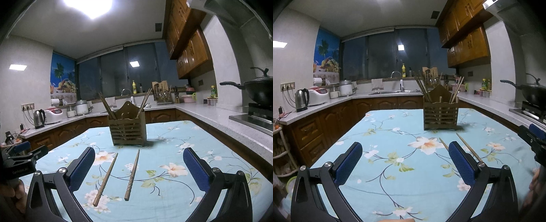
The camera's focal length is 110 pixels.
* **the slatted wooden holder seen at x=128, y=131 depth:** 419 millimeters
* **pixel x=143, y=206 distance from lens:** 138 millimeters
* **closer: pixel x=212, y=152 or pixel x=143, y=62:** pixel x=212, y=152
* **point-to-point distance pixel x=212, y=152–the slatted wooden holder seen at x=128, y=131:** 322 millimeters
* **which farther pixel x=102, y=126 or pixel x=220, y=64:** pixel x=102, y=126
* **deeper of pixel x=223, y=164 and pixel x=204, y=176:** pixel x=223, y=164
